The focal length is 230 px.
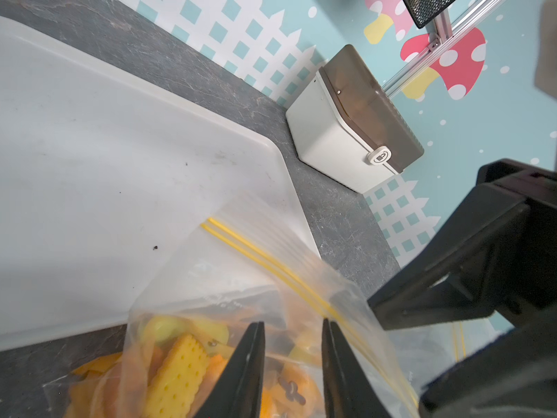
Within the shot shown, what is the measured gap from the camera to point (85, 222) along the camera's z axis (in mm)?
195

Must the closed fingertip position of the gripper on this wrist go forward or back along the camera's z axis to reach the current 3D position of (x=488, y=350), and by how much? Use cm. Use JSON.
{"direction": "back", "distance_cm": 2.6}

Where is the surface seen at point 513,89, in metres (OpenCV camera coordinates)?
(0.605, -0.287, 0.559)

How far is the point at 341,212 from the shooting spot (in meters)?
0.570

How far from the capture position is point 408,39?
0.656m

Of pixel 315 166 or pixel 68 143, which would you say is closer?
pixel 68 143

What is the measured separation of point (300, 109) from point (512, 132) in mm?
540

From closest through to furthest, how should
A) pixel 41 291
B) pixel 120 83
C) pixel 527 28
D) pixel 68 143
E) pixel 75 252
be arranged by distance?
pixel 41 291
pixel 75 252
pixel 68 143
pixel 120 83
pixel 527 28

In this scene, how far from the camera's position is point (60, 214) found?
18.7cm

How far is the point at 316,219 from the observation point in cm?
46.5

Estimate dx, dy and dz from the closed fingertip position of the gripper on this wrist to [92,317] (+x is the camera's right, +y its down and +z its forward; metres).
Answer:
(-0.134, 0.022, 0.075)

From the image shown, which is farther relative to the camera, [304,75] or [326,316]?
[304,75]

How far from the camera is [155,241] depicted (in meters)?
0.225

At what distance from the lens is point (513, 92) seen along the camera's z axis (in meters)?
0.558

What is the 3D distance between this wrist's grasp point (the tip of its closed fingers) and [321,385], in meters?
0.042

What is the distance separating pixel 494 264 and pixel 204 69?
0.507 meters

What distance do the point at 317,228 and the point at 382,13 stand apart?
55.0 cm

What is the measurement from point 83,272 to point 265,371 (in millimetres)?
160

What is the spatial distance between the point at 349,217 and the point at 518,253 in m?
0.497

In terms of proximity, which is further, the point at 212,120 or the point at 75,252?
the point at 212,120

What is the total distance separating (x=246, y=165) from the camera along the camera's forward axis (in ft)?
1.264

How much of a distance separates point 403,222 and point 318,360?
0.740 m

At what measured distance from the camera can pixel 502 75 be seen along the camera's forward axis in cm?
57.6

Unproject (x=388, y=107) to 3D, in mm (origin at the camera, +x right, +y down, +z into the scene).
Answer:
(224, -194, 459)

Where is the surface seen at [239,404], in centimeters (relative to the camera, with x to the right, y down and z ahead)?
(-1.0, 4.6, 6.1)

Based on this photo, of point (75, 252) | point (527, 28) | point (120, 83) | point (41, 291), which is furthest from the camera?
point (527, 28)

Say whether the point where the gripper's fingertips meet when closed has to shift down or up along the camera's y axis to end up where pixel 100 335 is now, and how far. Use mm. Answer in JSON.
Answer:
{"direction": "down", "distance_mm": 34}
